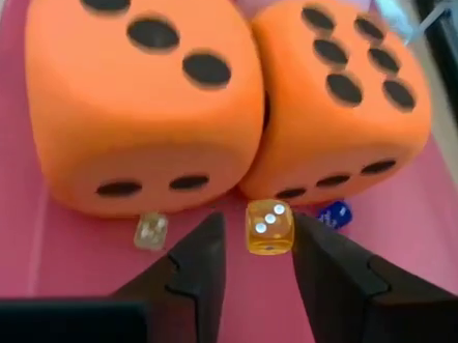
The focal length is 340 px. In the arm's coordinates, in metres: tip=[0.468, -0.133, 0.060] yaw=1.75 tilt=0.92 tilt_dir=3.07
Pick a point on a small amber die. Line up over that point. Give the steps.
Small amber die: at (268, 228)
Where the gripper would land: (262, 227)
Error right in the image ≈ -0.002 m
Error up in the image ≈ -0.003 m
Image right, in the arm's axes = (cos(yaw), sin(yaw)) = (cos(1.75), sin(1.75)) = (-0.178, 0.984)
Image up, in the arm's axes = (-sin(yaw), cos(yaw)) = (-0.984, -0.178)
Move = error right × image right + error up × image up = -0.002 × (-0.178, 0.984) + (-0.003) × (-0.984, -0.178) = (0.003, -0.001) m
Target = tip + move = (0.468, -0.133) + (0.003, -0.001) = (0.471, -0.134) m
Length of the move = √(0.003² + (-0.001)²) = 0.003 m
Lined up to begin with (within 0.02 m)? 0.003 < 0.02, so yes
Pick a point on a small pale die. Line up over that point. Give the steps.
Small pale die: at (148, 231)
Where the gripper would land: (262, 227)
Error right in the image ≈ -0.032 m
Error up in the image ≈ 0.015 m
Image right, in the arm's axes = (cos(yaw), sin(yaw)) = (cos(1.75), sin(1.75)) = (-0.178, 0.984)
Image up, in the arm's axes = (-sin(yaw), cos(yaw)) = (-0.984, -0.178)
Move = error right × image right + error up × image up = -0.032 × (-0.178, 0.984) + 0.015 × (-0.984, -0.178) = (-0.009, -0.034) m
Target = tip + move = (0.468, -0.133) + (-0.009, -0.034) = (0.459, -0.167) m
Length of the move = √((-0.009)² + (-0.034)²) = 0.035 m
Lined up to begin with (within 0.02 m)? 0.035 ≥ 0.02, so no
